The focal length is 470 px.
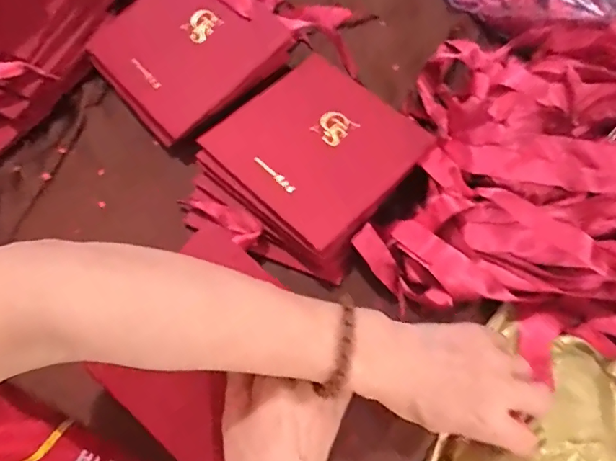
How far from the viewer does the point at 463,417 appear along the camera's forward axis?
0.279 meters

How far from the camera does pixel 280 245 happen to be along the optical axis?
38.0cm

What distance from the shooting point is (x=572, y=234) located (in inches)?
13.22

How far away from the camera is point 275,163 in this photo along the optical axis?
0.385 metres

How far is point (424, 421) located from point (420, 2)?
0.431 m

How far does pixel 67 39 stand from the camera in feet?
1.428

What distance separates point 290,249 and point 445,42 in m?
0.284

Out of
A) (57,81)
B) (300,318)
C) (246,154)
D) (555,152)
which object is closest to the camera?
(300,318)

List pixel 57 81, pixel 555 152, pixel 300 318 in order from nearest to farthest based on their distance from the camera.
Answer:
pixel 300 318 < pixel 555 152 < pixel 57 81

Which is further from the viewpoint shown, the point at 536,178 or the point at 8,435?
the point at 8,435

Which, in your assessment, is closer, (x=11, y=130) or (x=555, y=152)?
(x=555, y=152)

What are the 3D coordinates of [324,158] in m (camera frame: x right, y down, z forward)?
(0.014, -0.059, 0.386)

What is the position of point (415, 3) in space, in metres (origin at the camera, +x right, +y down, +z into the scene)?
(0.117, -0.247, 0.514)

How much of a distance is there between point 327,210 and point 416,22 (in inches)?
10.50

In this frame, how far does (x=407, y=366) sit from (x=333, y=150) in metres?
0.184

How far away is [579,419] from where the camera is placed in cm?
33.3

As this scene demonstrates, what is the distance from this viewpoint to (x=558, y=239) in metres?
0.337

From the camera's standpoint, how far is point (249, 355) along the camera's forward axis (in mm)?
270

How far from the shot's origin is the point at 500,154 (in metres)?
0.341

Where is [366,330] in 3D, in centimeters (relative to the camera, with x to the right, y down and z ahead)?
(3.6, 6.1, 29.0)

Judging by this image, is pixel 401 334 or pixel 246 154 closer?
pixel 401 334

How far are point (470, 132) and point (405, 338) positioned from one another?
164mm

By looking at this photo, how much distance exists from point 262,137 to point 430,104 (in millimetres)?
169
